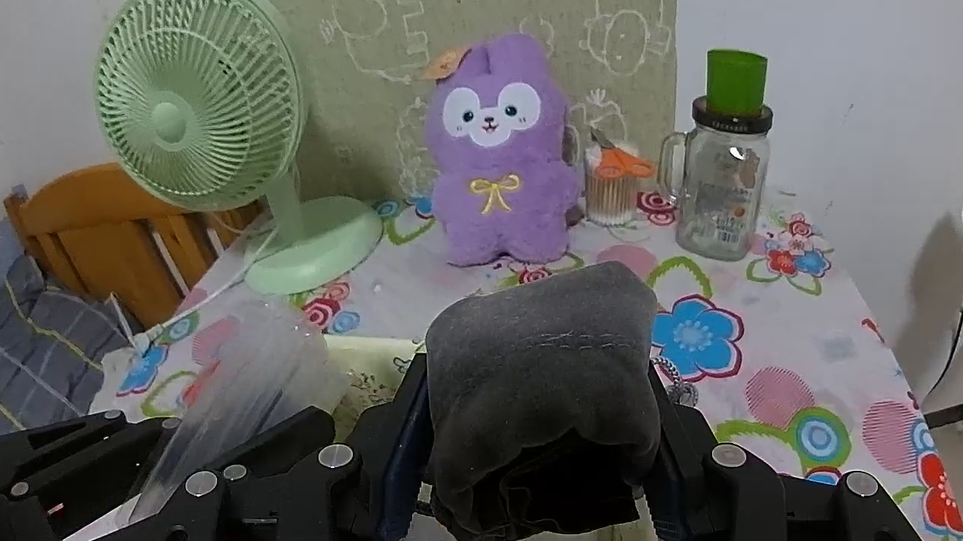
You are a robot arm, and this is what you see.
If the lens is focused on the purple plush, should I tell the photographer to turn the focus nearer or farther to sharpen the dark grey drawstring pouch?
A) nearer B) farther
A)

Would making a life-size cutout of the purple plush as large as the dark grey drawstring pouch really is require scaling it up?
A) yes B) no
B)

Would a computed width ratio of the dark grey drawstring pouch over the purple plush below one be a mistake?
A) yes B) no
B)

